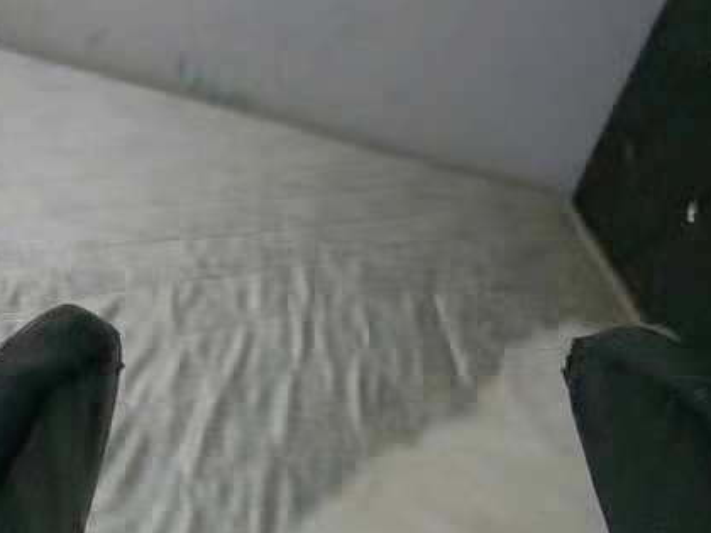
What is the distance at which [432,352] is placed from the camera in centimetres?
84.8

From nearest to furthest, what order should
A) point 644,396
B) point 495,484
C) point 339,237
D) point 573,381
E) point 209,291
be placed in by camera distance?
point 644,396 → point 573,381 → point 495,484 → point 209,291 → point 339,237

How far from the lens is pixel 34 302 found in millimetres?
710

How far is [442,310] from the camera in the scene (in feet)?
3.094

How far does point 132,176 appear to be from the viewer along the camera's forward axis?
103.3 centimetres

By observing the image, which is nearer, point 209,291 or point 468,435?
point 468,435

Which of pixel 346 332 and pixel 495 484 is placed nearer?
pixel 495 484

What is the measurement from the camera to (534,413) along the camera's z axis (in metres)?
0.549

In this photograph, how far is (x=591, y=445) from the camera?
10.1cm

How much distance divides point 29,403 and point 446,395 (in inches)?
29.28

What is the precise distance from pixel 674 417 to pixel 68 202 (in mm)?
945

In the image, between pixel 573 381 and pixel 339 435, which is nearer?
pixel 573 381

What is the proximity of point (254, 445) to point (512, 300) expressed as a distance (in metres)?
0.518

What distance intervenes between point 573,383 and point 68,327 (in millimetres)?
74

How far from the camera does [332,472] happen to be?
2.064ft

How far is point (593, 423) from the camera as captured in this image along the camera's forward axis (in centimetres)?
10.0

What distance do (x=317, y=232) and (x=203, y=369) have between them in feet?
1.274

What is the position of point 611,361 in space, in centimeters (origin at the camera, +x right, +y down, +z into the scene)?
(3.4, 1.3, 9.5)

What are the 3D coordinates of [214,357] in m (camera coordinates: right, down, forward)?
(-0.152, 0.098, 0.720)

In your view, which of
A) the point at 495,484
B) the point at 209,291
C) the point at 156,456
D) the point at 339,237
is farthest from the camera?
the point at 339,237

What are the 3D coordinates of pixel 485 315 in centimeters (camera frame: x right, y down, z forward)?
(17.3, 6.9, 96.1)

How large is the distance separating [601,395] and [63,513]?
0.072m

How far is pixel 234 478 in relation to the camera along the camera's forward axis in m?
0.587
